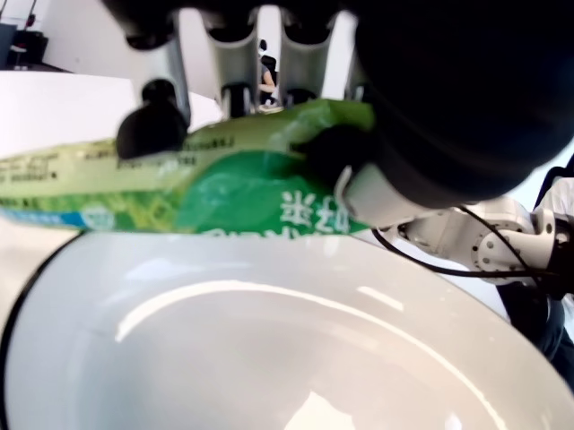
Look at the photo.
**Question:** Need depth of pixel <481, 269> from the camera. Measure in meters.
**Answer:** About 0.244 metres.

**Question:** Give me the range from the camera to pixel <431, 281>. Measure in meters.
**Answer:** 0.174 metres from the camera.

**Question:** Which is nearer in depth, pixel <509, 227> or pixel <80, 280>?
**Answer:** Pixel <80, 280> is closer.

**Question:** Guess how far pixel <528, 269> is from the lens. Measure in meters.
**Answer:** I'd estimate 0.225 metres.

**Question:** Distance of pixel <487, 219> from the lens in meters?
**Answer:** Close to 0.234 metres.

